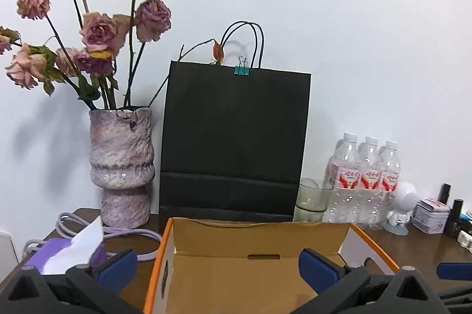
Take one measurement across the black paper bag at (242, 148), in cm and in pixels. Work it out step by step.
Real size ≈ 24.4 cm
Opposite edges: (162, 142), (302, 154)
Apparent size = √((302 − 162)² + (154 − 142)²) = 141 px
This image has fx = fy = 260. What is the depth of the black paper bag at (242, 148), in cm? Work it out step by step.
Distance from the camera = focal length × real size / apparent size = 260 × 24.4 / 141 = 45.0 cm
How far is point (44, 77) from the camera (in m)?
0.301
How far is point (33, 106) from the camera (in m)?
0.507
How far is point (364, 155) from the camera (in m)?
0.515
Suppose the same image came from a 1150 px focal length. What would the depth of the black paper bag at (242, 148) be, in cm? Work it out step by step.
Distance from the camera = focal length × real size / apparent size = 1150 × 24.4 / 141 = 199.0 cm
